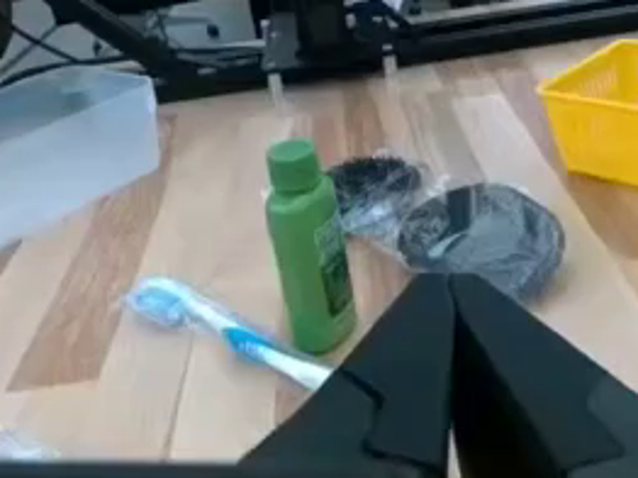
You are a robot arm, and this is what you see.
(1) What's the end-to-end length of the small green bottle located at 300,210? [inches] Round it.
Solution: 4
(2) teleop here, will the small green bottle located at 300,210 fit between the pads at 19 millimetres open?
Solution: No
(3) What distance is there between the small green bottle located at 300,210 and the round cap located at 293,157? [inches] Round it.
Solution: 1
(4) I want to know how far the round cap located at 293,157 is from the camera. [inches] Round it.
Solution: 13
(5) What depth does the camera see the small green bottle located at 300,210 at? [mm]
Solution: 343
